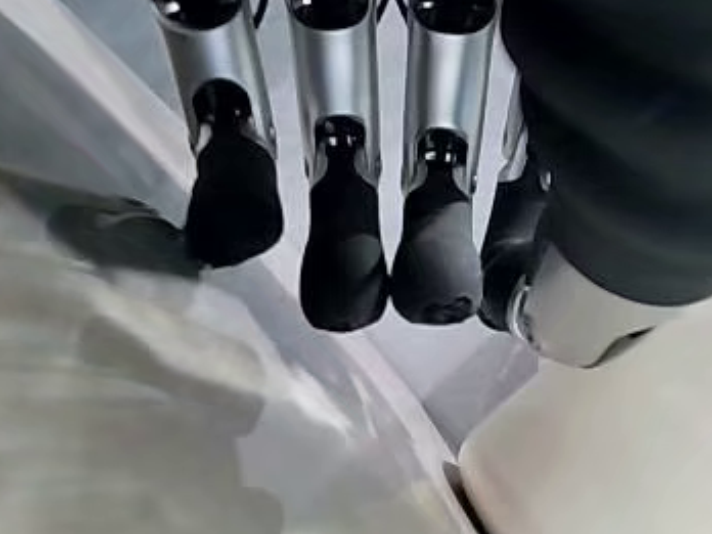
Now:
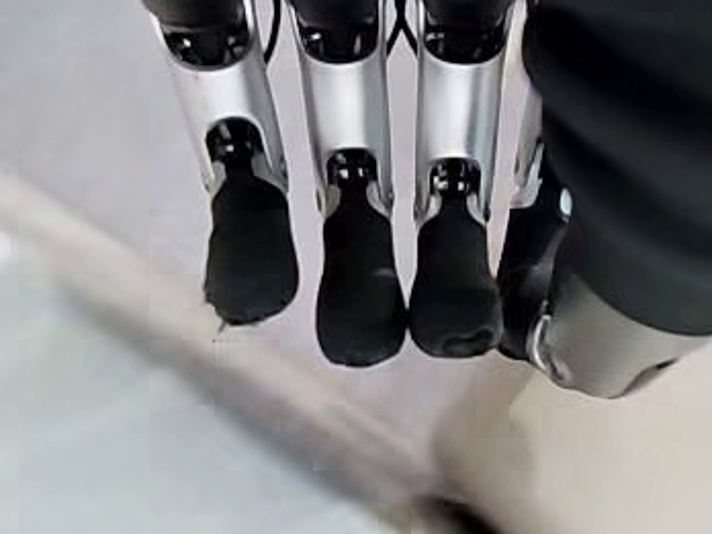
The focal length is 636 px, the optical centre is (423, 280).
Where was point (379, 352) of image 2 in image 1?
moved
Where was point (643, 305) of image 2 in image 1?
on the gripper
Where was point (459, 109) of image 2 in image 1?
moved
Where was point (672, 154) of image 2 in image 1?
on the gripper
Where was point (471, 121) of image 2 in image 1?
moved
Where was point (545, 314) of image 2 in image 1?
on the gripper
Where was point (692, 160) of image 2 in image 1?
on the gripper
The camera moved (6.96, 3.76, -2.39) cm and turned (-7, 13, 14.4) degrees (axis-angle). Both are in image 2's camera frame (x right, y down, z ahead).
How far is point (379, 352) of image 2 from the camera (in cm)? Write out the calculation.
Same point in image 1: it moved, so can't triangulate
Depth by eye ~ 12.0 cm
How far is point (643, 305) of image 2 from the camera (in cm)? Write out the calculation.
Same point in image 1: it moves with the camera, so can't triangulate
Depth by eye ~ 8.2 cm
